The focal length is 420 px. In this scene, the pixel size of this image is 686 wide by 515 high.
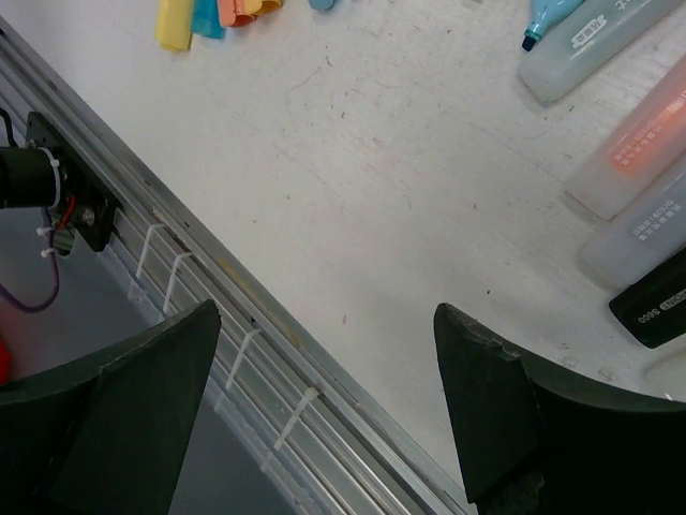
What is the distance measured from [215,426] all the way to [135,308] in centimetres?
14.9

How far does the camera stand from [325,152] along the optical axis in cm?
25.9

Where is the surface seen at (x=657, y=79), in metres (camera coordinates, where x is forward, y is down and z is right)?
(0.161, -0.071, 0.122)

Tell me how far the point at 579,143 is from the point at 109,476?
0.200m

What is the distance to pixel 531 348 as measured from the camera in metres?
0.204

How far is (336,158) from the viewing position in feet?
0.835

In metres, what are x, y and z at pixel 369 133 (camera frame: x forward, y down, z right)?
(0.239, -0.074, 0.015)

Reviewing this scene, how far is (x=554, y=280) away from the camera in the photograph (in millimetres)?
193

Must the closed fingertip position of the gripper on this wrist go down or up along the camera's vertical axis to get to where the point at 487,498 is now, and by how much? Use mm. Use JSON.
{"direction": "down", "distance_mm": 37}

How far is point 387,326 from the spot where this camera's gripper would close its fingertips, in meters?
0.109

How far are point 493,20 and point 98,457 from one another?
0.722ft

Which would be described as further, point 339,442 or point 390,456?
point 339,442

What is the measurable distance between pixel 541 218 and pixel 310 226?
140 mm

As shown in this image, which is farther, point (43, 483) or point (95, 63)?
point (95, 63)

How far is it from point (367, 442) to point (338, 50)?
9.69 inches

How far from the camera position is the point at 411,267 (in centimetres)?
23.6

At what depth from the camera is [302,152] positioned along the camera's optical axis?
0.882 ft

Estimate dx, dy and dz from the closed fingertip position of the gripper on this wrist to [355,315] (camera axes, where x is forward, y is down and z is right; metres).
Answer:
(0.115, 0.016, 0.014)

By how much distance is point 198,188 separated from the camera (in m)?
0.336

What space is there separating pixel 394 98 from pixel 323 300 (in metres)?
0.132

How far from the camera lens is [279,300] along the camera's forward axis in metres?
0.302

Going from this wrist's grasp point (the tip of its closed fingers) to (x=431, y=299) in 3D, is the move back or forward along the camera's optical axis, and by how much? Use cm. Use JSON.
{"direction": "forward", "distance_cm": 8.3}

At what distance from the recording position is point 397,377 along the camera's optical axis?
25.2 centimetres

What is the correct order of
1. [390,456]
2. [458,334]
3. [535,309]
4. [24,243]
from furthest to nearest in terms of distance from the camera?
1. [24,243]
2. [390,456]
3. [535,309]
4. [458,334]

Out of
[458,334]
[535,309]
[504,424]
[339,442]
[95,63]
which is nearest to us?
[504,424]

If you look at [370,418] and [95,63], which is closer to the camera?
[370,418]

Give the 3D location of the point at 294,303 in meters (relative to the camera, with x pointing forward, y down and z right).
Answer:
(0.293, 0.027, -0.034)
